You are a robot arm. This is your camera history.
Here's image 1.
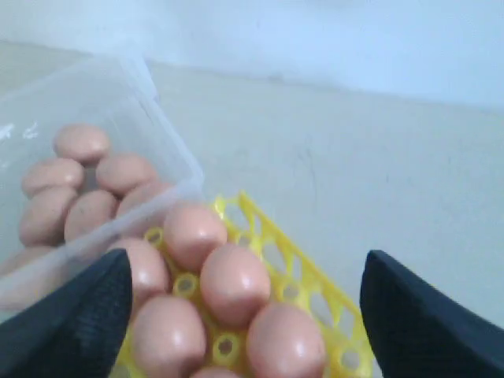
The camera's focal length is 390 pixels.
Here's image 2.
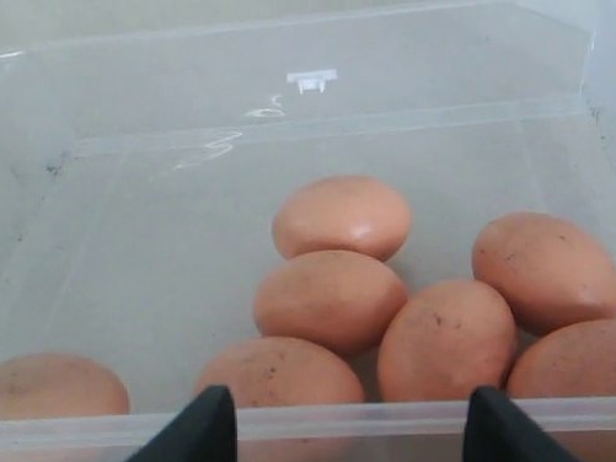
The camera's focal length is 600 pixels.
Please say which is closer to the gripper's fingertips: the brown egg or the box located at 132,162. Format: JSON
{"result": "brown egg"}
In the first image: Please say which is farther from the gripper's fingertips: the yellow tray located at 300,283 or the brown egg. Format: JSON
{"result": "yellow tray"}
